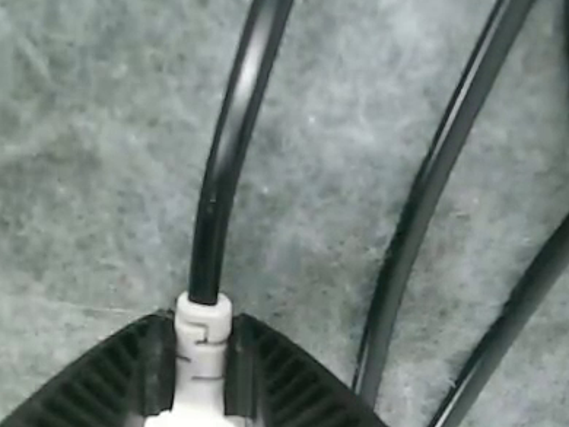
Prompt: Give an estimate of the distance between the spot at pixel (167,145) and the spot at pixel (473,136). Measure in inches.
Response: 2.2 inches

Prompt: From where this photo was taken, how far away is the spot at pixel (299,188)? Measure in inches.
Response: 5.0 inches

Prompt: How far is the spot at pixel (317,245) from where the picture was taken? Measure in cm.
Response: 13.1 centimeters

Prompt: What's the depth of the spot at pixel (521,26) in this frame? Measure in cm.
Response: 11.7 centimeters

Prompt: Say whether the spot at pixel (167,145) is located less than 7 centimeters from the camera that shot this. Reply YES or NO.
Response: NO

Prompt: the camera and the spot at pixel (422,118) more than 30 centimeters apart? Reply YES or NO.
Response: NO

